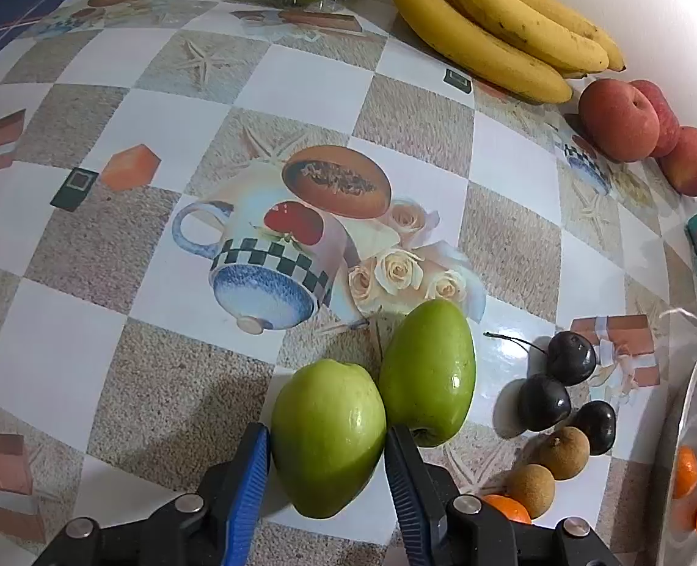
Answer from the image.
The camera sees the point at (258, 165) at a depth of 173 mm.
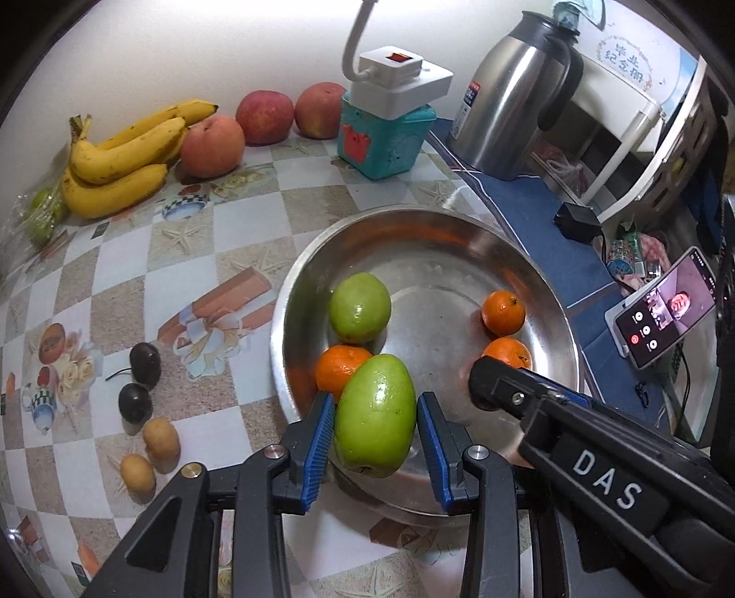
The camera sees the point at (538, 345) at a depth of 217 mm.
